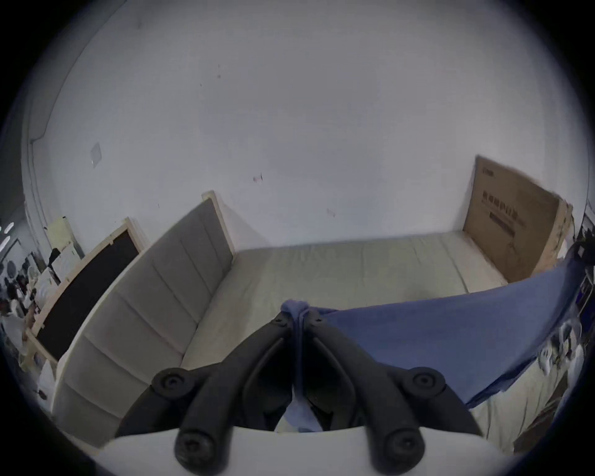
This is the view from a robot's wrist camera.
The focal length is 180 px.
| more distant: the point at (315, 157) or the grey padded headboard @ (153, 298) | The point at (315, 157) |
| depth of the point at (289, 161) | 30 inches |
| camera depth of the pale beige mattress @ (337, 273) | 29 inches |
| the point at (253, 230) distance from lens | 38 inches |
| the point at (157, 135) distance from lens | 26 inches |
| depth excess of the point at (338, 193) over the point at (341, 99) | 9 inches |
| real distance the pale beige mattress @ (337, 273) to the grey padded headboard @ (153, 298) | 28 inches |
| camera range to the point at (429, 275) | 24 inches |
